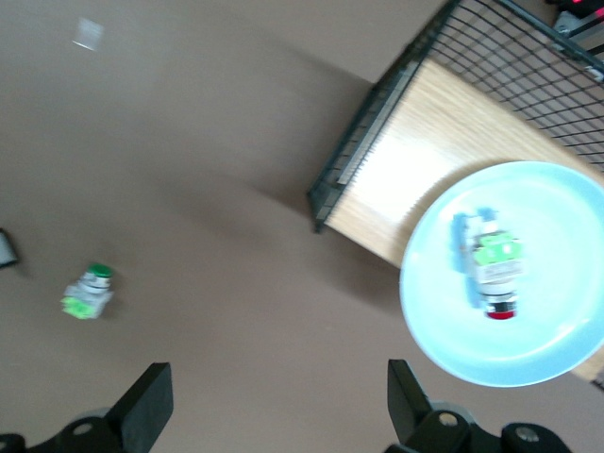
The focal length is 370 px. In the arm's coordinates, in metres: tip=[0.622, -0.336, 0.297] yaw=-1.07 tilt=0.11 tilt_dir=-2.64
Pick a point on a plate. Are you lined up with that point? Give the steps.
Plate: pixel (557, 326)
Where the gripper would land: (296, 233)
Offset right in the picture: about 0.226 m
Offset up in the picture: about -0.051 m
Picture right, in the arm's axes = (cos(yaw), sin(yaw)) = (cos(-1.07), sin(-1.07)) = (0.480, -0.877)
Picture up, in the arm's axes = (-sin(yaw), cos(yaw)) = (0.877, 0.480)
Move = offset right * picture right + offset up * picture up = 0.226 * (0.480, -0.877) + (-0.051) * (0.877, 0.480) = (0.064, -0.223) m
Goal = tip + move = (0.622, -0.336) + (0.064, -0.223) = (0.686, -0.559) m
Length of the move = sqrt(0.064^2 + (-0.223)^2) = 0.232 m
Lined up (within 0.02 m)? 0.232 >= 0.02, so no
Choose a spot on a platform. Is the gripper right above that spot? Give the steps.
Platform: pixel (425, 160)
Where the gripper would land: (296, 233)
Offset right in the picture: about 0.107 m
Offset up in the picture: about 0.090 m
Picture right, in the arm's axes = (cos(yaw), sin(yaw)) = (cos(-1.07), sin(-1.07)) = (0.480, -0.877)
Picture up, in the arm's axes = (-sin(yaw), cos(yaw)) = (0.877, 0.480)
Move = offset right * picture right + offset up * picture up = 0.107 * (0.480, -0.877) + 0.090 * (0.877, 0.480) = (0.130, -0.051) m
Goal = tip + move = (0.622, -0.336) + (0.130, -0.051) = (0.752, -0.387) m
Length of the move = sqrt(0.130^2 + (-0.051)^2) = 0.140 m
Lined up (within 0.02 m)? 0.140 >= 0.02, so no
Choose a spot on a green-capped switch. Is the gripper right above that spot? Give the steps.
Green-capped switch: pixel (88, 292)
Where the gripper would land: (296, 233)
Offset right in the picture: about -0.256 m
Offset up in the picture: about -0.063 m
Picture right, in the arm's axes = (cos(yaw), sin(yaw)) = (cos(-1.07), sin(-1.07)) = (0.480, -0.877)
Picture up, in the arm's axes = (-sin(yaw), cos(yaw)) = (0.877, 0.480)
Move = offset right * picture right + offset up * picture up = -0.256 * (0.480, -0.877) + (-0.063) * (0.877, 0.480) = (-0.178, 0.194) m
Goal = tip + move = (0.622, -0.336) + (-0.178, 0.194) = (0.444, -0.142) m
Length of the move = sqrt((-0.178)^2 + 0.194^2) = 0.263 m
Lined up (within 0.02 m)? 0.263 >= 0.02, so no
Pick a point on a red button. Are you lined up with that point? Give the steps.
Red button: pixel (493, 269)
Where the gripper would land: (296, 233)
Offset right in the picture: about 0.151 m
Offset up in the picture: about 0.010 m (as if seen from straight overhead; perspective puts the point's pixel below the landing spot)
Picture right, in the arm's axes = (cos(yaw), sin(yaw)) = (cos(-1.07), sin(-1.07)) = (0.480, -0.877)
Picture up, in the arm's axes = (-sin(yaw), cos(yaw)) = (0.877, 0.480)
Move = offset right * picture right + offset up * picture up = 0.151 * (0.480, -0.877) + 0.010 * (0.877, 0.480) = (0.081, -0.128) m
Goal = tip + move = (0.622, -0.336) + (0.081, -0.128) = (0.703, -0.464) m
Length of the move = sqrt(0.081^2 + (-0.128)^2) = 0.151 m
Lined up (within 0.02 m)? 0.151 >= 0.02, so no
